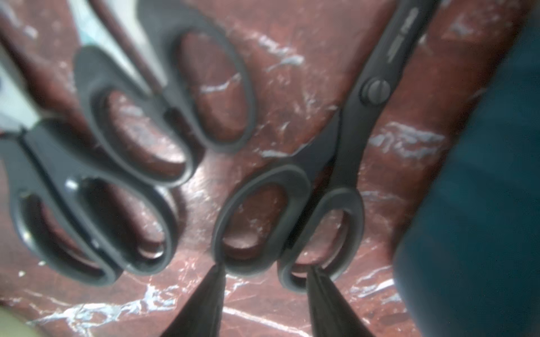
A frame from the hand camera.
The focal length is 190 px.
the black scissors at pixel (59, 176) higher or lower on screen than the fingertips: higher
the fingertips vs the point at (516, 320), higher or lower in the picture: higher
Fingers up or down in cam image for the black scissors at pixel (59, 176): up
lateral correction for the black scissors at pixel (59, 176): left
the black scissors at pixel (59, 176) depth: 70 millimeters
